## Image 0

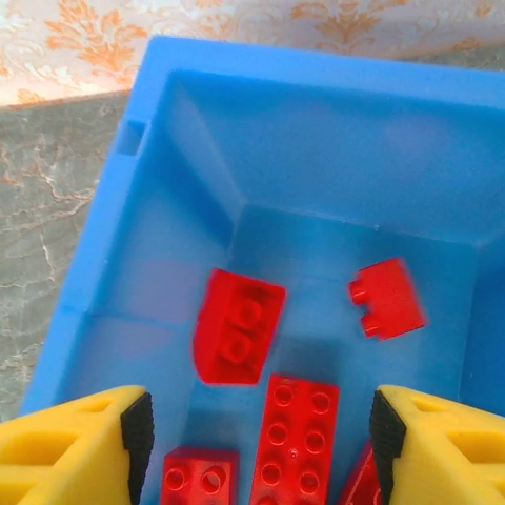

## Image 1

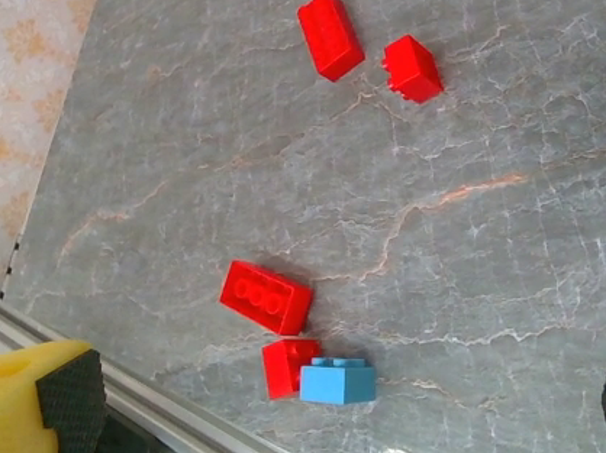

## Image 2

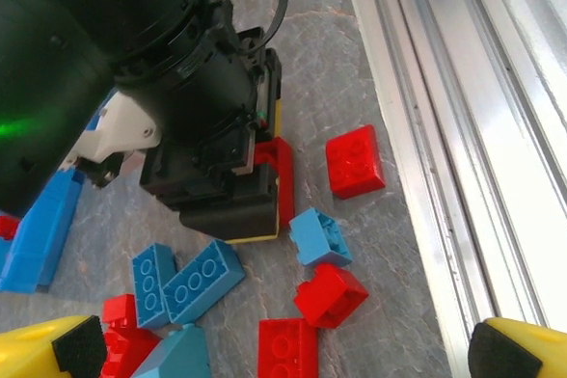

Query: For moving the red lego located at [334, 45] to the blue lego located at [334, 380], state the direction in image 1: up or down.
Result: down
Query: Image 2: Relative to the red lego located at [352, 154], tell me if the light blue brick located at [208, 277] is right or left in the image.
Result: left
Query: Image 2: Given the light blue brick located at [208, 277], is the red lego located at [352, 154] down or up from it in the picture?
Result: up
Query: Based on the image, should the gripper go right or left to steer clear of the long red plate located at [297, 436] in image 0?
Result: left
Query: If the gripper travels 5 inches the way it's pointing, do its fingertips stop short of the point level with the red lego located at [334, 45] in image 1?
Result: yes
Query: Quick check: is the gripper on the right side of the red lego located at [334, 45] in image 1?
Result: yes
